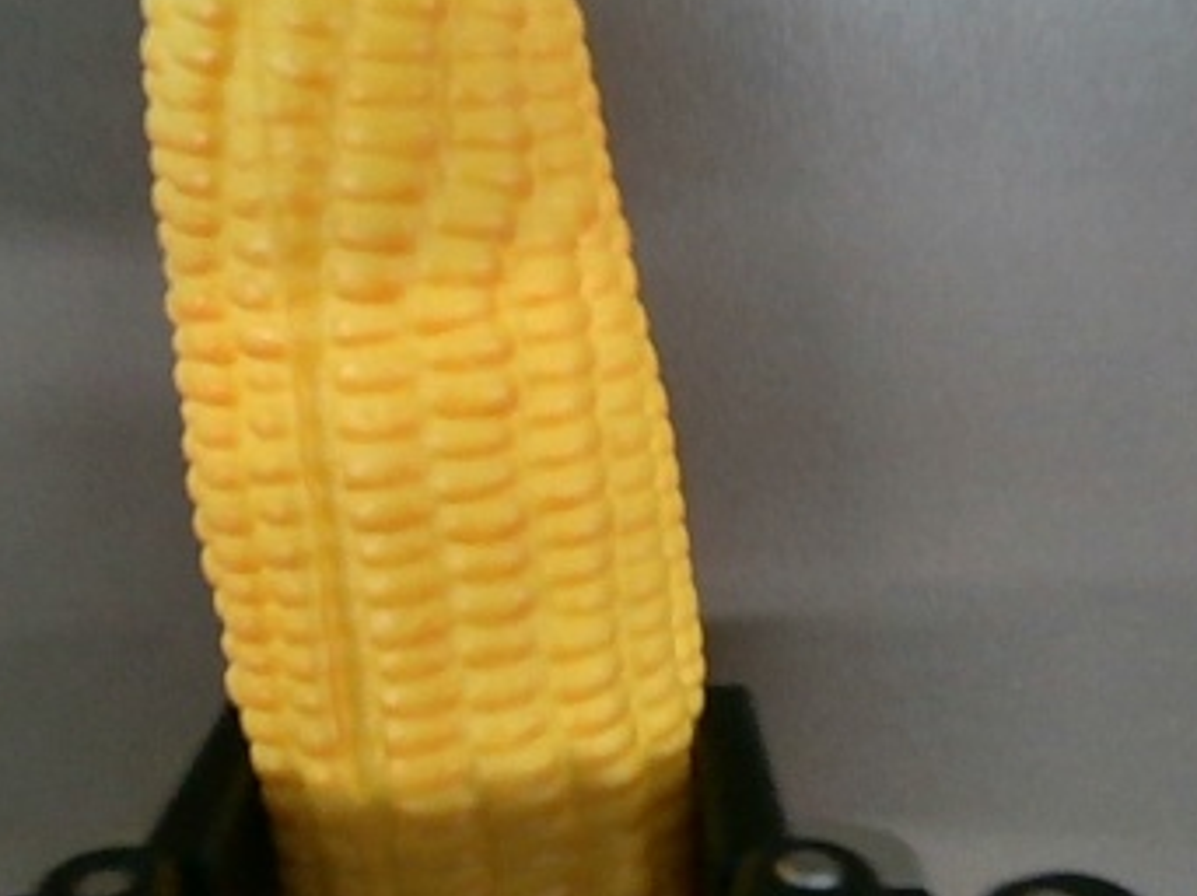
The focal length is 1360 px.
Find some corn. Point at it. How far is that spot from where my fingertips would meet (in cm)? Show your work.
Where the fingertips would meet: pixel (493, 750), depth: about 16.4 cm
Corn: pixel (428, 446), depth: about 12.4 cm
Forward = object depth - fingertip depth = 12.4 - 16.4 = -4.0 cm
Right of the fingertips: about -0.3 cm
Down from the fingertips: about -4.3 cm
Total distance = sqrt(forward^2 + right^2 + down^2) = sqrt((-4.0)^2 + (-0.3)^2 + (-4.3)^2) = 5.9 cm
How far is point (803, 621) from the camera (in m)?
0.165
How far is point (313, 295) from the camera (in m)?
0.122
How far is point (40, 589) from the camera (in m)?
0.163
